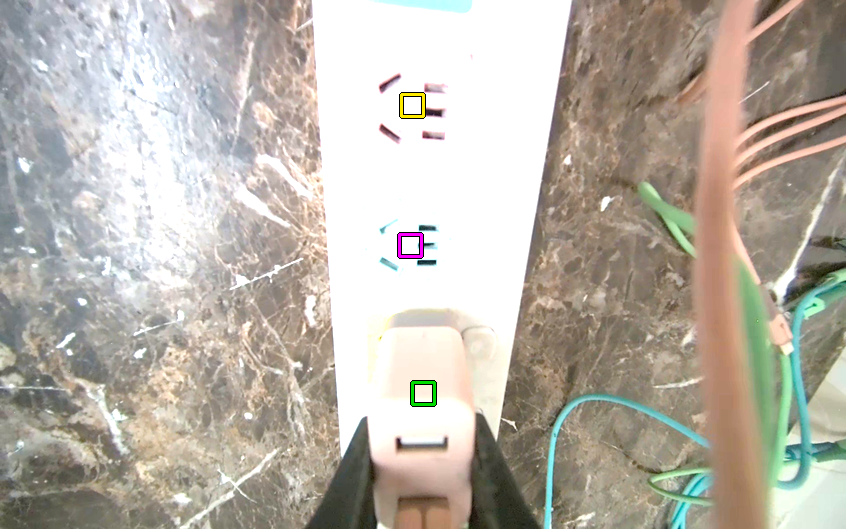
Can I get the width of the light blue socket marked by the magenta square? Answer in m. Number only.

0.034

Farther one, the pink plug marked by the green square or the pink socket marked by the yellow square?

pink socket

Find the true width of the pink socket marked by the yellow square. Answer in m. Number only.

0.034

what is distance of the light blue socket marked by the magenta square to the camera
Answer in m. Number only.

0.108

